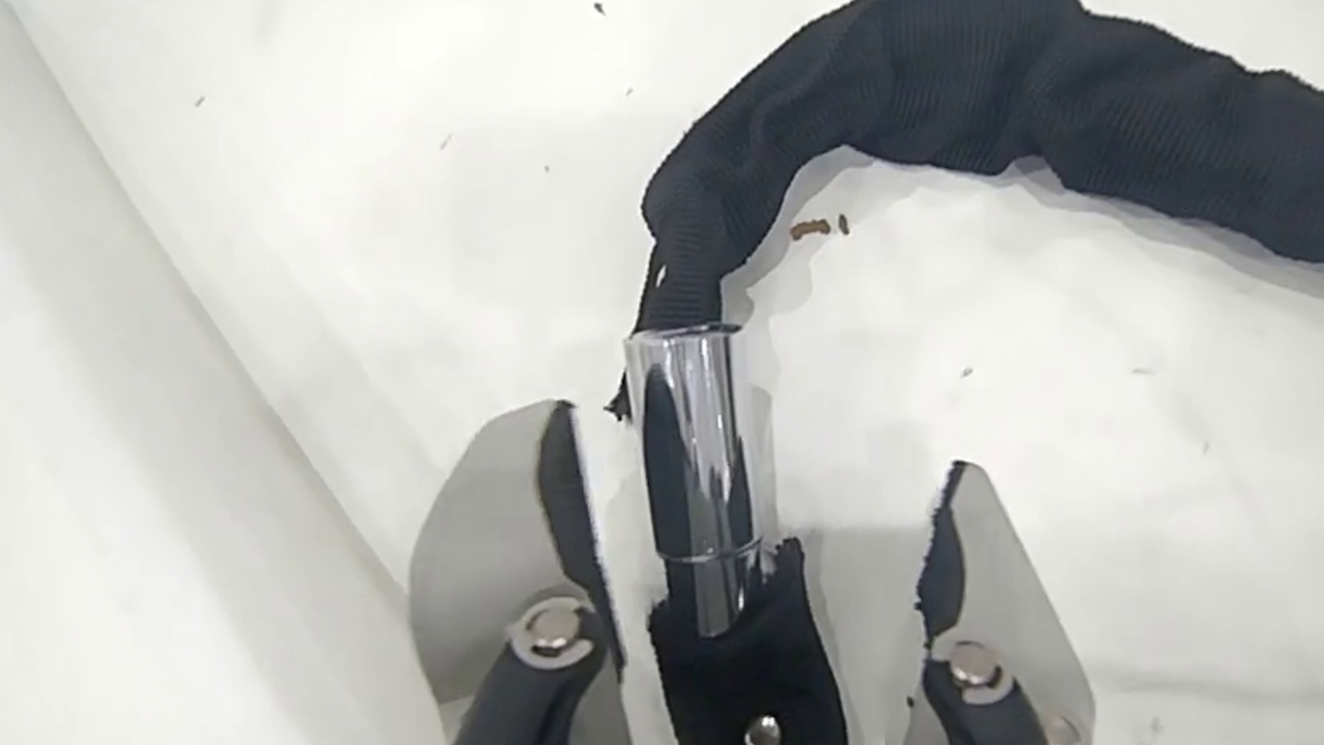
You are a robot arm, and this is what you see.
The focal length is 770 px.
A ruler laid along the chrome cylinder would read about 4.7 centimeters.
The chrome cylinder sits 11.8 centimeters from the camera.
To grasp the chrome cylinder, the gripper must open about 1.9 centimeters.
